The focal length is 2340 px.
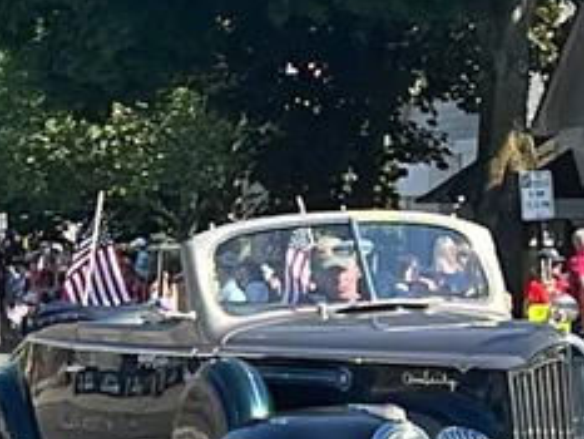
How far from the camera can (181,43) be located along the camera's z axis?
30.6 meters

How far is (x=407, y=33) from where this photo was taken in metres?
35.1

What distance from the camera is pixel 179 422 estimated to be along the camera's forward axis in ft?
32.7

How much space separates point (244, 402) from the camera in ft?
31.2

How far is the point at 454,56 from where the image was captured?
35.9 m

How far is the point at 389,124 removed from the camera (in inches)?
1422

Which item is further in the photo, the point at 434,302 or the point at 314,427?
the point at 434,302

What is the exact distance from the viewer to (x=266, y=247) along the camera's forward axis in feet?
35.2

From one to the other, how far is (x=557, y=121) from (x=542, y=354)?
28368 millimetres

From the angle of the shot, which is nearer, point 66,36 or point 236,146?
point 66,36

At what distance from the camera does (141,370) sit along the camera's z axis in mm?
10619

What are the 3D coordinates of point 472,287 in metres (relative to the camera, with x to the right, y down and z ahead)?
(0.84, 0.31, 10.84)

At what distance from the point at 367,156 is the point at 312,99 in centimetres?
135

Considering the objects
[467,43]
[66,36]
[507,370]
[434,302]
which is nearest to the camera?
[507,370]

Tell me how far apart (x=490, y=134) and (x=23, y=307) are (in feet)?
24.2

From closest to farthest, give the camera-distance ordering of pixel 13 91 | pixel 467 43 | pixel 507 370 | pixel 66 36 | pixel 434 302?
pixel 507 370 < pixel 434 302 < pixel 66 36 < pixel 467 43 < pixel 13 91

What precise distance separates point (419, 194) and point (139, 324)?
1353 inches

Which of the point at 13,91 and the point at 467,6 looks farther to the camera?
the point at 13,91

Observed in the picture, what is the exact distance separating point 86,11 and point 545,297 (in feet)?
31.2

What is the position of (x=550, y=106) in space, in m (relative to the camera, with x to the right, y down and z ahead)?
(4.09, -1.79, 37.16)

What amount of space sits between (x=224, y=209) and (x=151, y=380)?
38061 mm

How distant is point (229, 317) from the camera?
10.3 m

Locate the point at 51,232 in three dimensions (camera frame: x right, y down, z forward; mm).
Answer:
(-6051, 316, 58941)
